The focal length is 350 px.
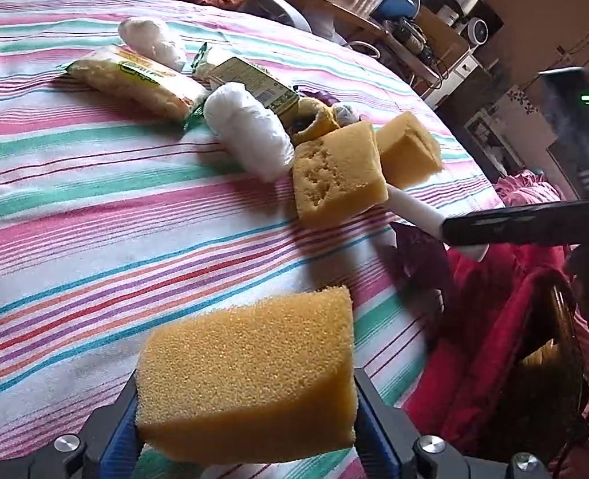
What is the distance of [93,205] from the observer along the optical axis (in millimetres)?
162

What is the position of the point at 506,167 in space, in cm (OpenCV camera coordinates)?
(176.0, -62.9, 248.7)

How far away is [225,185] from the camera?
225 mm

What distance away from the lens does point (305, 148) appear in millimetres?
244

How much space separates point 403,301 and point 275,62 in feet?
1.092

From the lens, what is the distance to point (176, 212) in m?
0.191

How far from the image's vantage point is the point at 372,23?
48.92 inches

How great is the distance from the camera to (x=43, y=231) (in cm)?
13.7

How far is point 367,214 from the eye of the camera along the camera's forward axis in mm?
299

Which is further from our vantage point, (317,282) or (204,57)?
(204,57)

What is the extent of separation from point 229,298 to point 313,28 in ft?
4.014

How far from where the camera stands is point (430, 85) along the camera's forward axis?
71.31 inches

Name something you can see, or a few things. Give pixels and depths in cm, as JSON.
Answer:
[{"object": "sponge", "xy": [250, 382], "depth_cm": 8.7}]

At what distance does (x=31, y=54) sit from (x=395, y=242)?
352mm

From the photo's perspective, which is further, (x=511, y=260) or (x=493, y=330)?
(x=511, y=260)

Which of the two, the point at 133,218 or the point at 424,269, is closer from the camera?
the point at 133,218

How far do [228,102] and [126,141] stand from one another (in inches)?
2.93

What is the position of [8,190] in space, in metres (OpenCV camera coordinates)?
(-0.144, -0.030, 0.135)
